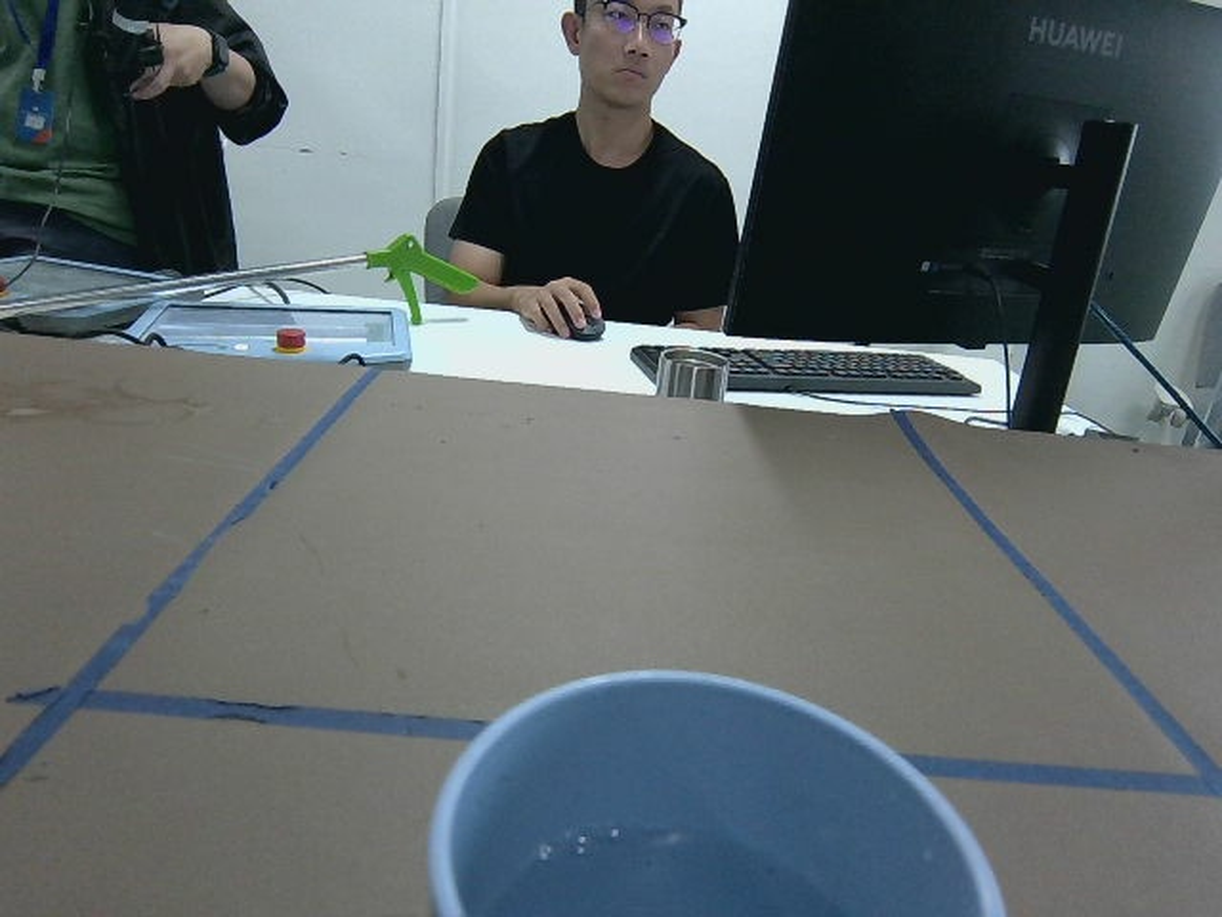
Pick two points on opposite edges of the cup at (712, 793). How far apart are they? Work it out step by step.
True span ≈ 7.8 cm
Edges: (442, 793), (940, 793)
Apparent span = 940 - 442 = 498 px
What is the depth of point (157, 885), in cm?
22.9
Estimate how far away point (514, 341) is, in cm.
118.6
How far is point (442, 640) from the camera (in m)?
0.347
